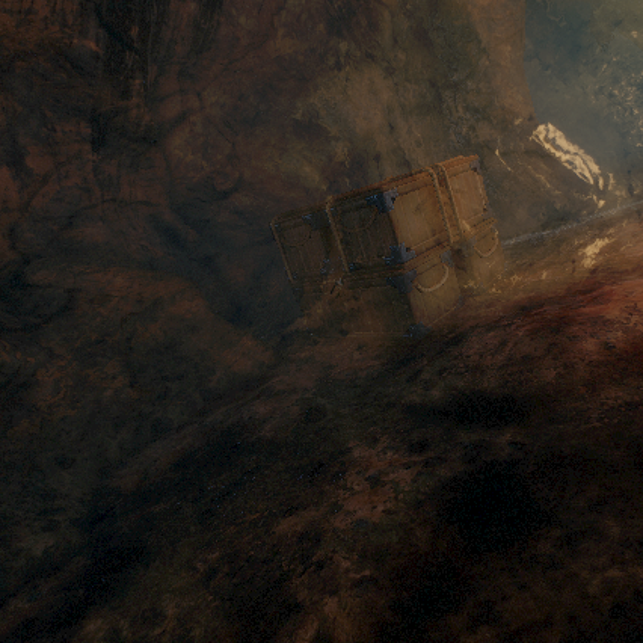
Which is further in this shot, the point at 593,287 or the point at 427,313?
the point at 427,313

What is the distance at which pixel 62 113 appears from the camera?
638cm

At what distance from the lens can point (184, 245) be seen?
8.22 metres

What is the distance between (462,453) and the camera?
3.00 meters

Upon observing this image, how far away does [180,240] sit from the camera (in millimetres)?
8180

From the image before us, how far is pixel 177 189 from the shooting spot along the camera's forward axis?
26.9ft

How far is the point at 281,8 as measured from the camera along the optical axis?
25.0ft

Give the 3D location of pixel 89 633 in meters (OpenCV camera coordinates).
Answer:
(-1.20, 1.62, 2.67)

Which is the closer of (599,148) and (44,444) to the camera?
(44,444)

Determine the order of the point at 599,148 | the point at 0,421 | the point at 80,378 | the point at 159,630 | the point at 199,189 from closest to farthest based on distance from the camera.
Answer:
the point at 159,630 → the point at 0,421 → the point at 80,378 → the point at 199,189 → the point at 599,148

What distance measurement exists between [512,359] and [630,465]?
60.1 inches

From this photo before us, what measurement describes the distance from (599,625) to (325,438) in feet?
8.05

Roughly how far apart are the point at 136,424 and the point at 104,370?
0.77 metres

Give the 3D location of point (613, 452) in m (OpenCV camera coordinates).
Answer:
(1.61, 0.71, 2.56)

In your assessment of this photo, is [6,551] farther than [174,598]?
Yes

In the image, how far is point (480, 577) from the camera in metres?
2.12

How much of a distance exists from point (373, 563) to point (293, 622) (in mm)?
435

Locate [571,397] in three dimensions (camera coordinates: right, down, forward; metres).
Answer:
(1.75, 0.53, 3.26)

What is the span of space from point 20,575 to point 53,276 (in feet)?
11.5

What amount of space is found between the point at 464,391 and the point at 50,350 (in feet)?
13.9

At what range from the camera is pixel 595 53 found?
54.1 ft

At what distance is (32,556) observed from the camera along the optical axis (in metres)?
3.57

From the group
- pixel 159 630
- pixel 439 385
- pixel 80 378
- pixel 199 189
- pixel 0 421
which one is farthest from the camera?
pixel 199 189
